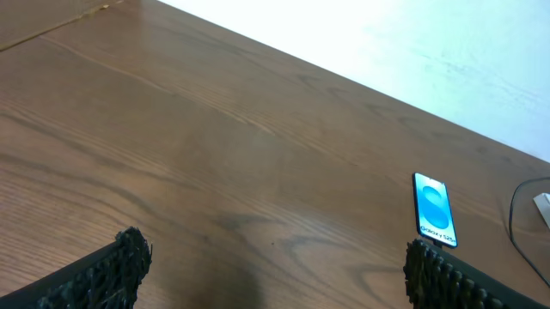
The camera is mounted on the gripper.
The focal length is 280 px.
Find the distance between the spot at pixel (391,53) and the camera. In cm, please. Format: JSON
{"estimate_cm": 71.8}
How far is the spot at pixel (183,241) from me, looking through this camera in cm? Format: JSON
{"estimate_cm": 36.9}
Tell me how far it is between the spot at pixel (230,16) and the spot at pixel (391,53). In cm, please. Format: JSON
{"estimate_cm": 43.7}
Based on this photo, what's the distance between the spot at pixel (478,160) and the spot at pixel (183,241) in cm? Format: JSON
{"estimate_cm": 74.2}
depth of the spot at pixel (230,16)
In cm, please. Format: JSON
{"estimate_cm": 75.1}
The spot at pixel (419,46) — depth in cm? Format: JSON
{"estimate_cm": 69.2}
